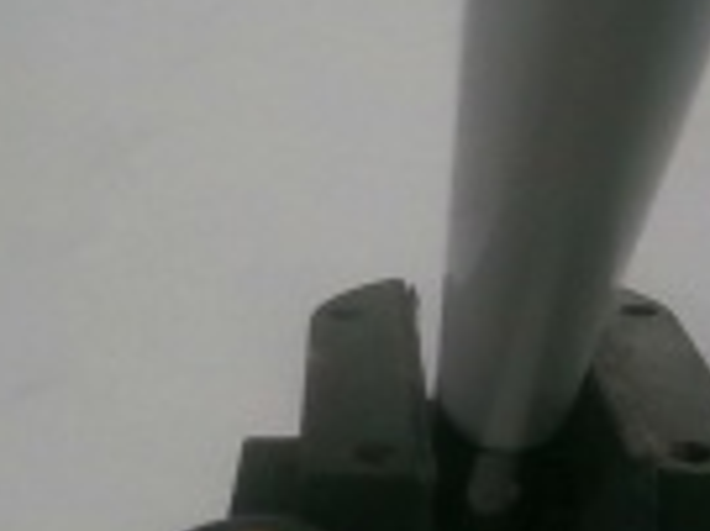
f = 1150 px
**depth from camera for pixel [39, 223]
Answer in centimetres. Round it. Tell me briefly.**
The camera is separated from pixel [39, 223] by 18 cm.

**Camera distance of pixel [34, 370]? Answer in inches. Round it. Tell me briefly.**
In this image, the depth of pixel [34, 370] is roughly 7 in.

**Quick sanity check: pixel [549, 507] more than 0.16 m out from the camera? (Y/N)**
N

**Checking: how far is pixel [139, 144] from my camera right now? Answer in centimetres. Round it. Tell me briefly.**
The distance from the camera to pixel [139, 144] is 17 cm.

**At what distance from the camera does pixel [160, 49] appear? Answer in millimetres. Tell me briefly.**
From the viewpoint of this photo, pixel [160, 49] is 181 mm away.

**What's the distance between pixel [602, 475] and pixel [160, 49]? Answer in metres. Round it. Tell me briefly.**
Pixel [160, 49] lies at a distance from pixel [602, 475] of about 0.12 m.

